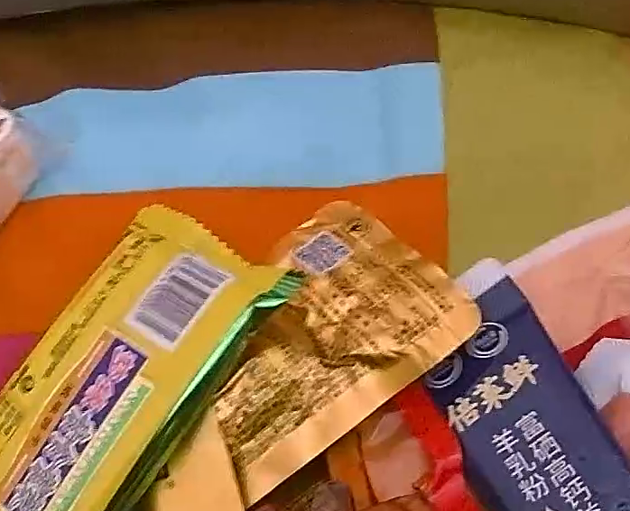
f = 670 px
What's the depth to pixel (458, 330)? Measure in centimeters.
Somewhere near 17.2 centimeters.
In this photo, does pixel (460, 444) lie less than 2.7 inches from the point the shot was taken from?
no
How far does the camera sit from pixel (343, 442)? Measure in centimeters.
16.7 centimeters from the camera.
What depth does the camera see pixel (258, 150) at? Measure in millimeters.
The camera is 203 millimeters from pixel (258, 150).
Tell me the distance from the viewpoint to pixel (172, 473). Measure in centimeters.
It's about 15.3 centimeters away.
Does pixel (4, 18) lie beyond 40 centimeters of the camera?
no
